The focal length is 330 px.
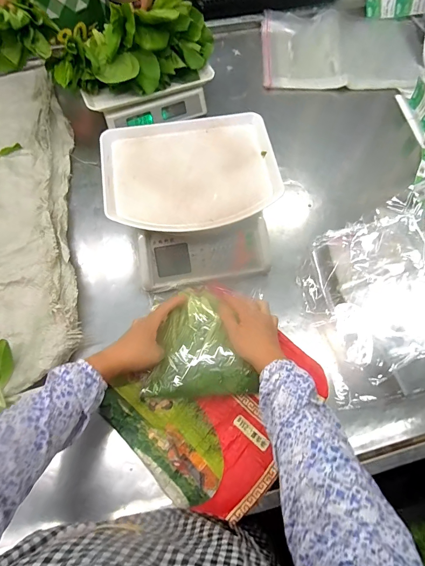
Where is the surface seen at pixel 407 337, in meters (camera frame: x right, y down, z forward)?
(0.311, 0.086, 0.528)

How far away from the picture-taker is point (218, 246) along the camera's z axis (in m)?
0.584

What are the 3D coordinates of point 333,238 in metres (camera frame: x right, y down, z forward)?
(0.226, -0.083, 0.616)

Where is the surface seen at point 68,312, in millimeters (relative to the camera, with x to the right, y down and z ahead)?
(-232, 48, 535)

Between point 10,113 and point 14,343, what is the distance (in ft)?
1.810

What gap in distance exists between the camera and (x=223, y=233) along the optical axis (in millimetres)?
579

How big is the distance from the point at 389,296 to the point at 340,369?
0.149 m

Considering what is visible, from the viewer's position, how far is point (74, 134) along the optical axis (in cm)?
76.1

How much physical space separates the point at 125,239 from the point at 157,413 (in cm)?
34.5

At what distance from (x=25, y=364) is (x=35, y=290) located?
0.424 ft

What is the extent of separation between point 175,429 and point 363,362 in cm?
31.8

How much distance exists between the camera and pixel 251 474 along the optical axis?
48.7cm

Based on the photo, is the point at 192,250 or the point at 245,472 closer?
the point at 245,472

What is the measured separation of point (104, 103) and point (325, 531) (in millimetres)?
786

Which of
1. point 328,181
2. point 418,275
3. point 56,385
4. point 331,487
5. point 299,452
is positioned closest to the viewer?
point 331,487

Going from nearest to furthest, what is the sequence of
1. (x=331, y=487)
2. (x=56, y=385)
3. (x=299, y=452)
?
(x=331, y=487), (x=299, y=452), (x=56, y=385)

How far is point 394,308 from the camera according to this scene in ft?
1.811

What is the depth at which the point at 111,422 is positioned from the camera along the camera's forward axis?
1.687ft

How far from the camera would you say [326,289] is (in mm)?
587

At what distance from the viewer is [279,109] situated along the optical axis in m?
0.890

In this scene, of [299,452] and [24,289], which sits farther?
[24,289]

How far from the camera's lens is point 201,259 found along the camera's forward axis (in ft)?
1.926
